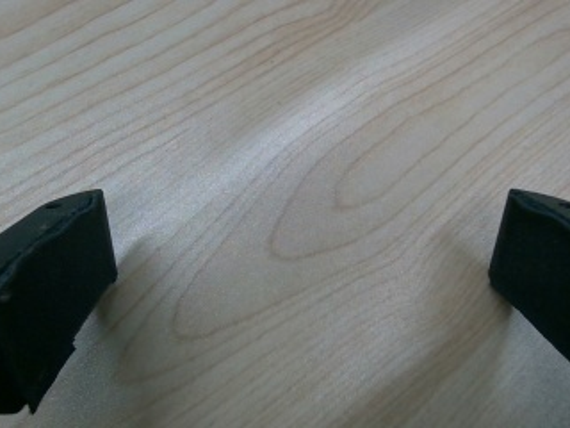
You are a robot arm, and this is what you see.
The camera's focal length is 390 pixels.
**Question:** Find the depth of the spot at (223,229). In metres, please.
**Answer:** Approximately 0.107 metres

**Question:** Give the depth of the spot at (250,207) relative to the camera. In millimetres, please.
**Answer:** Approximately 110 millimetres

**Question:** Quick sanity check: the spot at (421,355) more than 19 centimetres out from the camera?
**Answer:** No

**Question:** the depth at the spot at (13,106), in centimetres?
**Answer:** Approximately 11.9 centimetres

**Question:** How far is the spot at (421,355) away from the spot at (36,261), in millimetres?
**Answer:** Approximately 88 millimetres

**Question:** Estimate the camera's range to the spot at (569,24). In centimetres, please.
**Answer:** Approximately 14.1 centimetres

